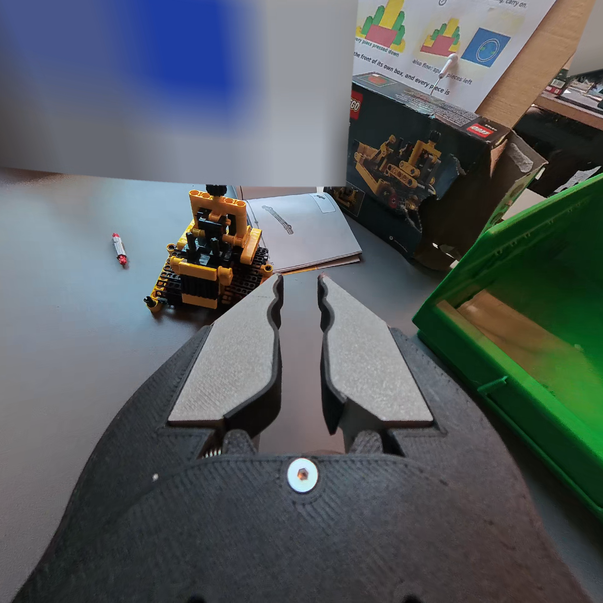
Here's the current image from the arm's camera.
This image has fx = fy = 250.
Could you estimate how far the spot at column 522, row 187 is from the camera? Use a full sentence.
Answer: The depth of the spot at column 522, row 187 is 18.4 cm.
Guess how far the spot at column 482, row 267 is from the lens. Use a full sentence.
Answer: The spot at column 482, row 267 sits 18.9 cm from the camera.
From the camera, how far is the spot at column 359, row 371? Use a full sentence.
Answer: The spot at column 359, row 371 appears at a camera distance of 7.7 cm.
